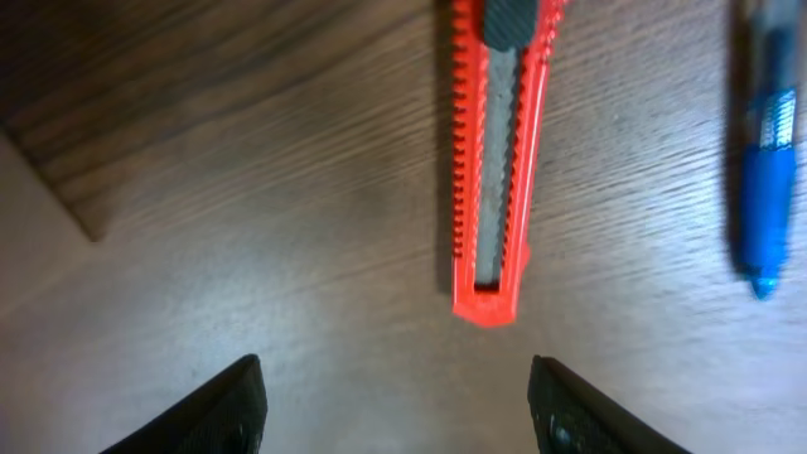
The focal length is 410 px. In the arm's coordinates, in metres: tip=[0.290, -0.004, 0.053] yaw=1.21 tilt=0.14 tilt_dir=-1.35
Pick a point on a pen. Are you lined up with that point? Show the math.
Pen: pixel (769, 159)
Where the gripper would land: (421, 239)
Gap right in the picture ≈ 0.096 m
Gap up in the picture ≈ 0.038 m
Picture right, in the arm's axes = (cos(yaw), sin(yaw)) = (cos(1.21), sin(1.21)) = (0.353, 0.936)
Picture up, in the arm's axes = (-sin(yaw), cos(yaw)) = (-0.936, 0.353)
Move = gap right · picture right + gap up · picture up = 0.096 · (0.353, 0.936) + 0.038 · (-0.936, 0.353) = (-0.002, 0.103) m
New position = tip + move = (0.290, -0.004) + (-0.002, 0.103) = (0.288, 0.099) m
Distance to move = √((-0.002)² + 0.103²) = 0.103 m
Lined up (within 0.02 m)? 0.103 ≥ 0.02, so no
